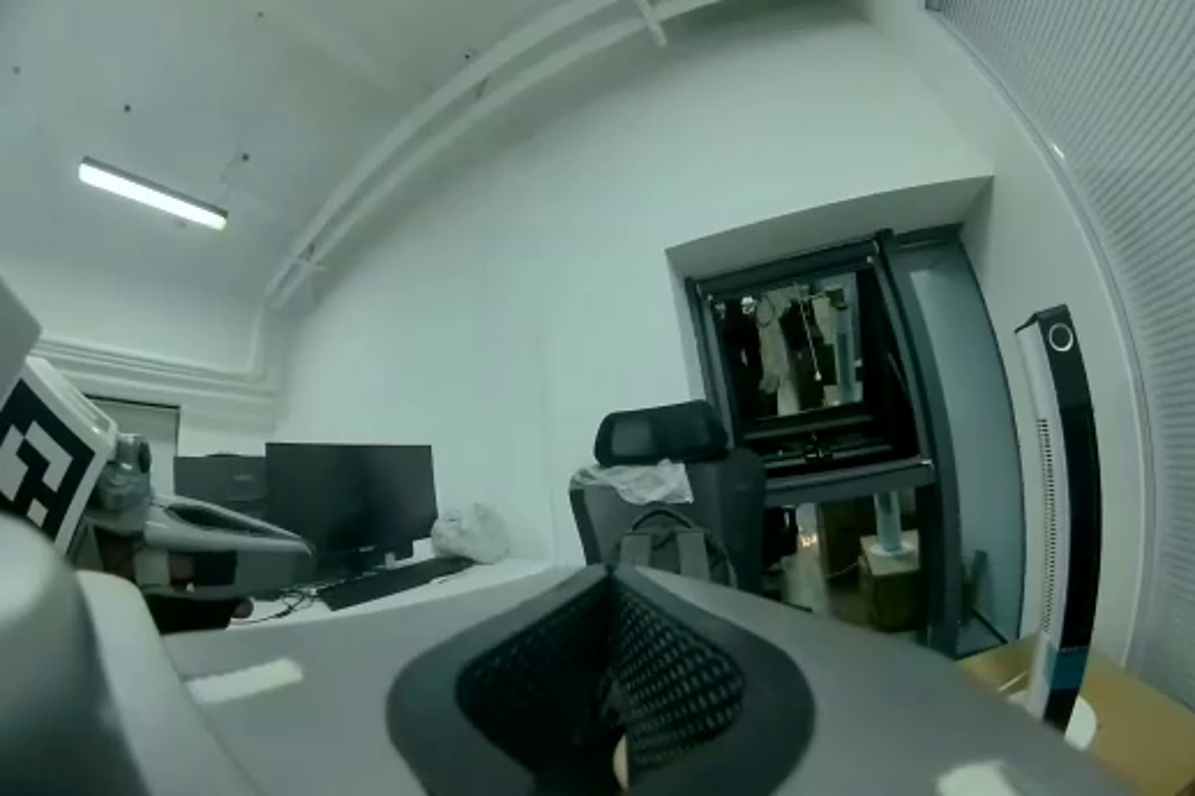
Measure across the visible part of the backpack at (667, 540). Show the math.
Real size ≈ 22.0 cm
Edges: (626, 533), (726, 552)
Size in the image = sqrt((726 - 626)^2 + (552 - 533)^2) = 102 px
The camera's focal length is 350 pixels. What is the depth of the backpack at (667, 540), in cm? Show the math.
Distance = focal length * real size / size in the image = 350 * 22.0 / 102 = 75.5 cm
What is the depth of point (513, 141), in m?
1.588
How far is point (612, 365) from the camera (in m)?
1.155
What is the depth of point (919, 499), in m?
1.007
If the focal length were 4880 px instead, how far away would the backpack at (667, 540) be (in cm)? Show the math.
Distance = focal length * real size / size in the image = 4880 * 22.0 / 102 = 1052.5 cm
